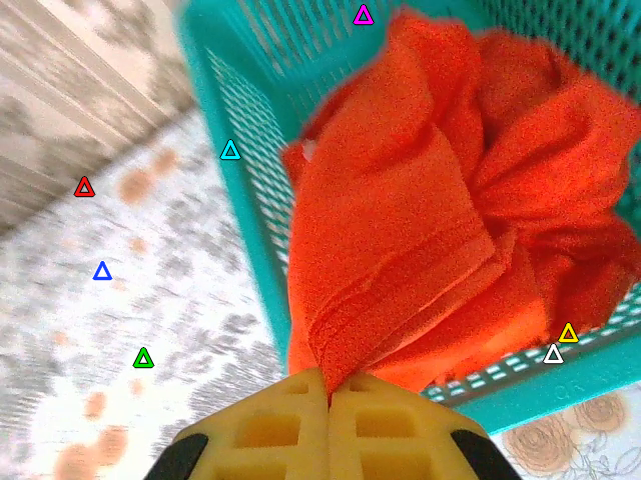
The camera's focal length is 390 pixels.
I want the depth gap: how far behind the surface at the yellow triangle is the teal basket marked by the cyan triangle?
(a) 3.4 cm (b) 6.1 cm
b
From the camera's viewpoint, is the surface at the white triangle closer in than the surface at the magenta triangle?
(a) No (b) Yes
b
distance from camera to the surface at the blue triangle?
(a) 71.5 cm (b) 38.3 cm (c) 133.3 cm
b
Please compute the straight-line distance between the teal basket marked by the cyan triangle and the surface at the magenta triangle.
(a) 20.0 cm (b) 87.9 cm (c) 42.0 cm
a
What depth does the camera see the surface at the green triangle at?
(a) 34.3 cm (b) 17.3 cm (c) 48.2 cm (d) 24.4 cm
a
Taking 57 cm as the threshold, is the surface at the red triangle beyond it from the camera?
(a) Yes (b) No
b
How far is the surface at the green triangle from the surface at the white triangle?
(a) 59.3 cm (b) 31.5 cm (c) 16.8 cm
b
